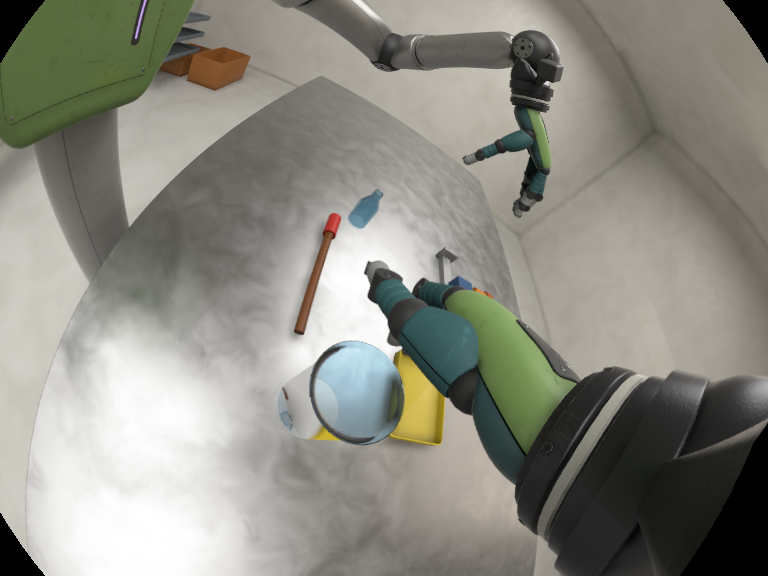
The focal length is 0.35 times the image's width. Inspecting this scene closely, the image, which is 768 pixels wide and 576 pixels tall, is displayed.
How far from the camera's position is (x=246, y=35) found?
6.213ft

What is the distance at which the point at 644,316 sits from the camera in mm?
1929

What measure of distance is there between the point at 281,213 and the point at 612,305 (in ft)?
11.36

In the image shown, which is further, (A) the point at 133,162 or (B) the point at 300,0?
(A) the point at 133,162

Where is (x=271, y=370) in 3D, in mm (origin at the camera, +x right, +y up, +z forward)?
(-149, -109, 322)

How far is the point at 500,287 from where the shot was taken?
2.702 ft

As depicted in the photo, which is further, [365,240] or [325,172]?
[325,172]

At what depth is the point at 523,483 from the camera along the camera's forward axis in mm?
50

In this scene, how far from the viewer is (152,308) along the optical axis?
0.26m

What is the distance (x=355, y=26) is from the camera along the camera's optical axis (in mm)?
297

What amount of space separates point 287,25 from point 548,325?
4975 millimetres

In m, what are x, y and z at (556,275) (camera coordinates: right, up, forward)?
(2.437, 0.177, 3.246)

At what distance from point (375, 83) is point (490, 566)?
3.74 m

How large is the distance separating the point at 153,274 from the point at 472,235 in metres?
0.89

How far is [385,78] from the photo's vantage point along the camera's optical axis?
2.47 meters

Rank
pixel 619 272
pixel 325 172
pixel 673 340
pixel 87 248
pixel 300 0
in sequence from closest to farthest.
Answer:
1. pixel 300 0
2. pixel 87 248
3. pixel 325 172
4. pixel 673 340
5. pixel 619 272

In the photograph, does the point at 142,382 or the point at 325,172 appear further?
the point at 325,172

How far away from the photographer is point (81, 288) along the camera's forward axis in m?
0.65

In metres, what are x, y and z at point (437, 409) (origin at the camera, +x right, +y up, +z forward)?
(0.095, -0.216, 0.437)

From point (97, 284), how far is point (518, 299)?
3404 millimetres

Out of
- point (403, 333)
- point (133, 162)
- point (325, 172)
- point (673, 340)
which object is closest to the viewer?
point (403, 333)

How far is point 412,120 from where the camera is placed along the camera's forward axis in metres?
2.89

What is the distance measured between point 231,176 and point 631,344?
3451mm
